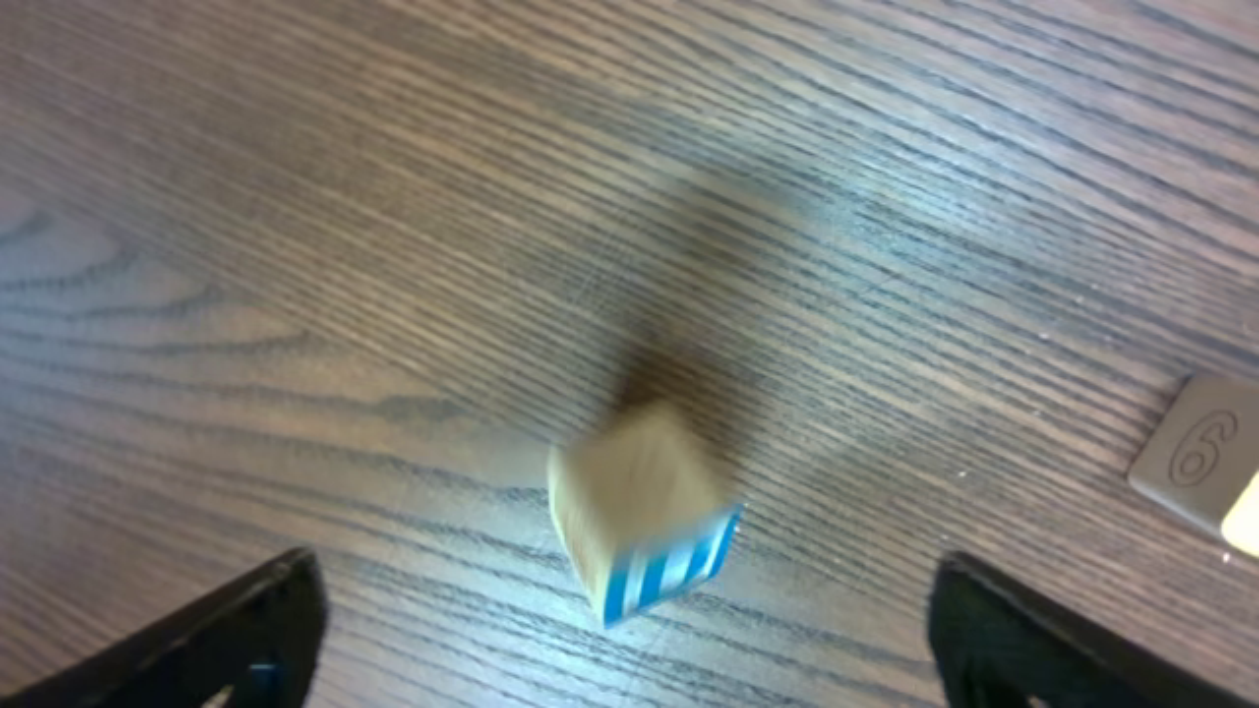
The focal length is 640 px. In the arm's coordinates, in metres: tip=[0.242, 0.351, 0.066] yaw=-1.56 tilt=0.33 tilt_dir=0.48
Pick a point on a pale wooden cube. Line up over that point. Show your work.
Pale wooden cube: pixel (644, 512)
Where the gripper would land: (651, 497)
Offset right in the image ≈ -0.001 m
Offset up in the image ≈ -0.003 m
Image right, in the arm's axes = (cos(yaw), sin(yaw)) = (cos(-1.56), sin(-1.56)) = (0.011, -1.000)
Image up, in the arm's axes = (-sin(yaw), cos(yaw)) = (1.000, 0.011)
Move = offset right × image right + offset up × image up = -0.001 × (0.011, -1.000) + (-0.003) × (1.000, 0.011) = (-0.003, 0.001) m
Goal = tip + move = (0.242, 0.351) + (-0.003, 0.001) = (0.239, 0.352) m
Distance to move = √((-0.003)² + 0.001²) = 0.003 m
Lined up before moving (within 0.02 m)? 0.003 < 0.02, so yes
